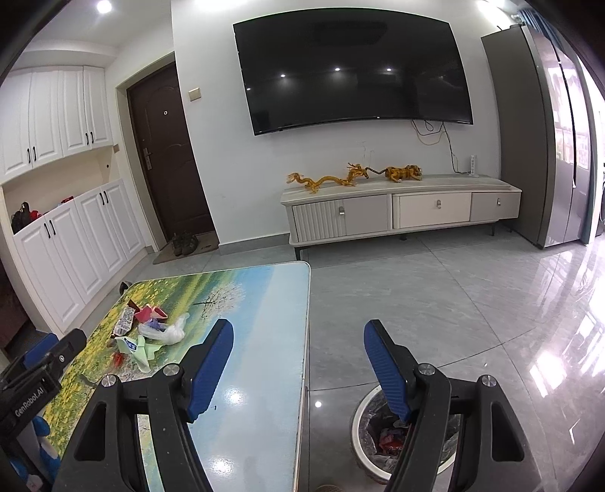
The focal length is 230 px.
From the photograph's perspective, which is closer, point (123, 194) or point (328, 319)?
point (328, 319)

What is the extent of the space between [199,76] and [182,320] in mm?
1639

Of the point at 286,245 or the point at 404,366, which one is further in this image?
the point at 286,245

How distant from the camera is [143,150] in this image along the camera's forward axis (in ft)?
6.213

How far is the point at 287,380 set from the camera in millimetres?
283

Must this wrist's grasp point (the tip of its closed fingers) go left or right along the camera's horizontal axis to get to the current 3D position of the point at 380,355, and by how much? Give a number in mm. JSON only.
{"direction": "right", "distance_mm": 35}

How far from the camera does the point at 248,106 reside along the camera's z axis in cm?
122.6

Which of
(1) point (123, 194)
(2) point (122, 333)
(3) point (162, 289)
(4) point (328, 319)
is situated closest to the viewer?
(2) point (122, 333)

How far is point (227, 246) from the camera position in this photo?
5.778ft

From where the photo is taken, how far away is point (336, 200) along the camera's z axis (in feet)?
4.090

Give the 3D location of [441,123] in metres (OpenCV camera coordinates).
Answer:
(1.012, -0.997, 1.194)

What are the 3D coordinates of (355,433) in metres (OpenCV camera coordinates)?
(0.108, 0.322, 0.346)

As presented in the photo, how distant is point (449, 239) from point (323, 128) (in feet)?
3.731

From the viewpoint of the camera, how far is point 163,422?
0.049 meters

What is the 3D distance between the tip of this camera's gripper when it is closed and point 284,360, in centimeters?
21.2

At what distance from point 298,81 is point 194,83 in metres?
0.739

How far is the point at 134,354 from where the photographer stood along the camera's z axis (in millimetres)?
313

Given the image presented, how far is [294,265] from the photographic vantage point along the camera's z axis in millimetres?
531

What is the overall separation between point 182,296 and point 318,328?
0.613 metres

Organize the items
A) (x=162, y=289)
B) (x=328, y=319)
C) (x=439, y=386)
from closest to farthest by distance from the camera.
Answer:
1. (x=439, y=386)
2. (x=162, y=289)
3. (x=328, y=319)

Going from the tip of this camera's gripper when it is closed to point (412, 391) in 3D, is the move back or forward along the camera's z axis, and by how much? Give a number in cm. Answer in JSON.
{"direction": "back", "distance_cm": 6.3}

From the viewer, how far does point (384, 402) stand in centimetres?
39.6

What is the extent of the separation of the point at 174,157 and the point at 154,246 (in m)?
0.992

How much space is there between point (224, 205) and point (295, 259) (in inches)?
25.69

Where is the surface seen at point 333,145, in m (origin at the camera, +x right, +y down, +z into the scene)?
(0.222, -0.761, 1.345)

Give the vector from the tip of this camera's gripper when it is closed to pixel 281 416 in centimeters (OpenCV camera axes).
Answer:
(-2.2, 14.8, 10.7)

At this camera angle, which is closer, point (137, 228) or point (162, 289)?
point (162, 289)
